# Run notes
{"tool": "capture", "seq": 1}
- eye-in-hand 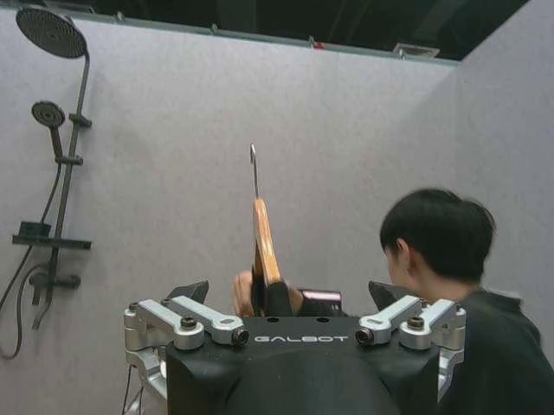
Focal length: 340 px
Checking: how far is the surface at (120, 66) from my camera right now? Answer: ~1.64 m.
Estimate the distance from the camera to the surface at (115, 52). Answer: ~1.65 m.
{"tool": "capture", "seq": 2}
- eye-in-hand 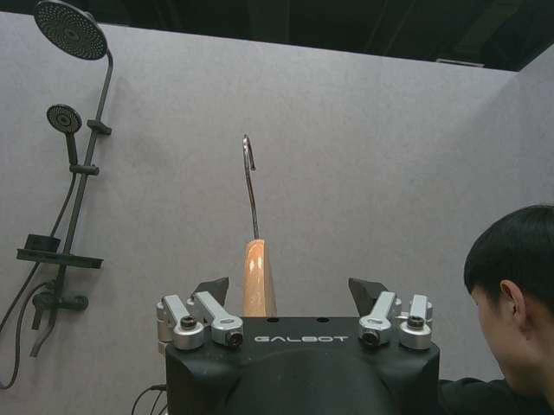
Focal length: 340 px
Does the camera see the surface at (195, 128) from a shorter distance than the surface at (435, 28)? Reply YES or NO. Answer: YES.
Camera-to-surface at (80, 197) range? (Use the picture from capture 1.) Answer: ~1.54 m.
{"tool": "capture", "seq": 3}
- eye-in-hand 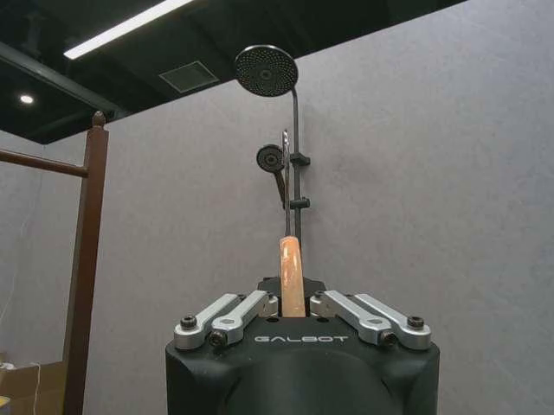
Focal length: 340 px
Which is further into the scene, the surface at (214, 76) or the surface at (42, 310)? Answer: The surface at (214, 76).
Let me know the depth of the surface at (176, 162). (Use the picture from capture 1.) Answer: ~1.60 m.
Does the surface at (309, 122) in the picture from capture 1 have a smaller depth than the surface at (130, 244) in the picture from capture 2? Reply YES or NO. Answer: NO.
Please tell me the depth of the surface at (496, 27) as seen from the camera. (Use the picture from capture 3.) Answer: ~1.20 m.
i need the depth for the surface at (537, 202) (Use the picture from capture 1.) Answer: ~1.21 m.
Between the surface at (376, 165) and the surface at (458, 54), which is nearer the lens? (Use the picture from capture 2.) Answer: The surface at (376, 165).
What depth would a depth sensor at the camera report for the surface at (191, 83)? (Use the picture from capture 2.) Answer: ~1.53 m.
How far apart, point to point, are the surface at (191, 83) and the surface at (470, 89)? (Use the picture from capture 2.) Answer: ~1.27 m.
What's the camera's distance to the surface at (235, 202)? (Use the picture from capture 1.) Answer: ~1.60 m.
